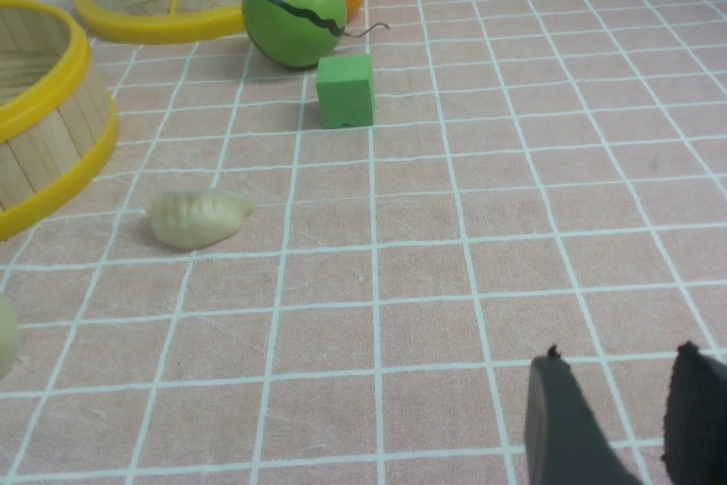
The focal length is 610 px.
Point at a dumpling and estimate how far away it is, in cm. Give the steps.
Pixel: (196, 216)
Opposite edges: (149, 223), (251, 214)
Size in the image = sqrt((251 - 149)**2 + (223 - 214)**2) = 102 px
Actual size ~ 5.4 cm
Depth = focal length * actual size / size in the image = 610 * 5.4 / 102 = 32.3 cm
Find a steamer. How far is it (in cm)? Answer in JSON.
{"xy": [22, 155], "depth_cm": 33.4}
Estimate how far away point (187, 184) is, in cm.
37.1
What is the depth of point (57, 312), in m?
0.302
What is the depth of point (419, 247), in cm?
31.9
